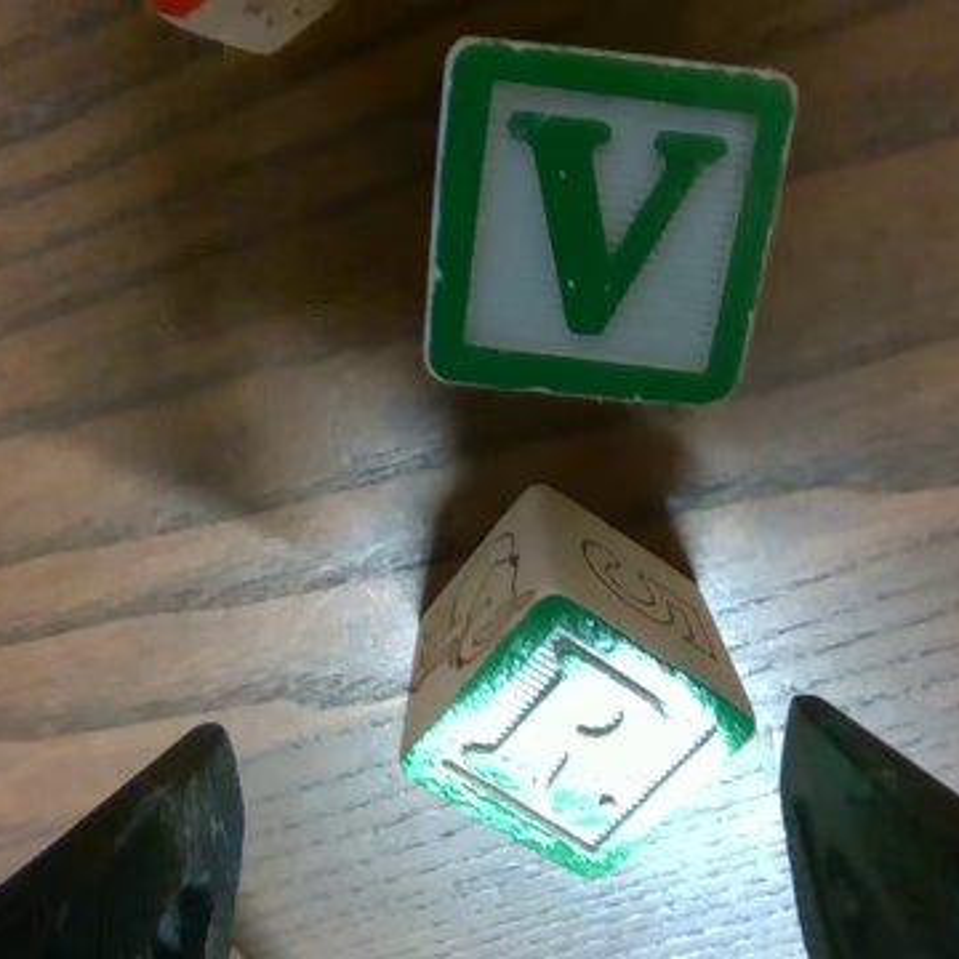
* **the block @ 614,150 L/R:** Right.
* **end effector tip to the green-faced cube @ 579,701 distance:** 14 mm.
